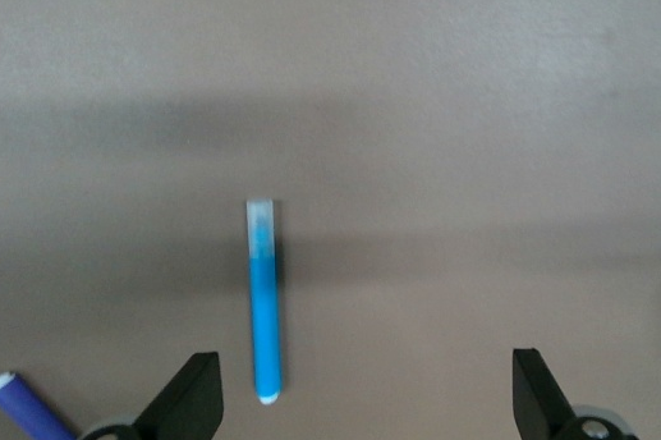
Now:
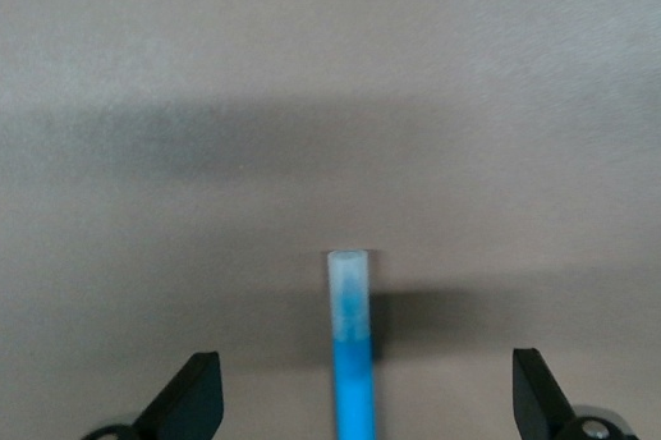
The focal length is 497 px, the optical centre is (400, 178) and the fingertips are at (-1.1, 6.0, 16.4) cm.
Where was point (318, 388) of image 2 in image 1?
[239, 301]
